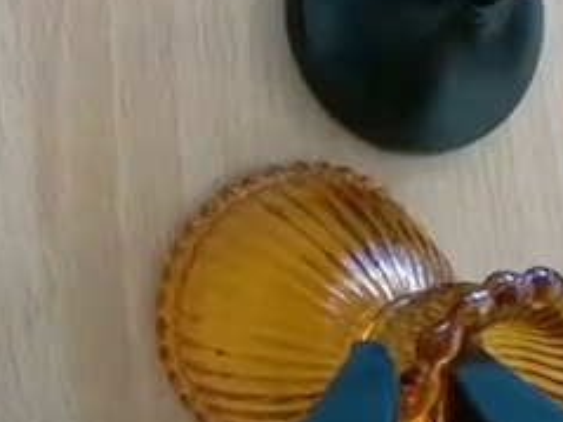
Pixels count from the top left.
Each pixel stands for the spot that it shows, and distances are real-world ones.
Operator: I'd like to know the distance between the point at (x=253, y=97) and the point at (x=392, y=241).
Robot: Close to 0.044 metres.
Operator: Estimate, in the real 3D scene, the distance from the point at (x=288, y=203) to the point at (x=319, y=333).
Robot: Close to 0.029 metres.
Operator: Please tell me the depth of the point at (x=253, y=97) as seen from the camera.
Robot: Roughly 0.169 metres from the viewpoint.
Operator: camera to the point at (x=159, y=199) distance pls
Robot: About 0.163 metres from the camera.
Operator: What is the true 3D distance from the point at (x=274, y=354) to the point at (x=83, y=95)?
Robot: Roughly 0.064 metres.
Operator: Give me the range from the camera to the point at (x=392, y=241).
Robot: Maybe 0.158 metres.
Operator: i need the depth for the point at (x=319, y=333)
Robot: It's about 0.149 metres away.
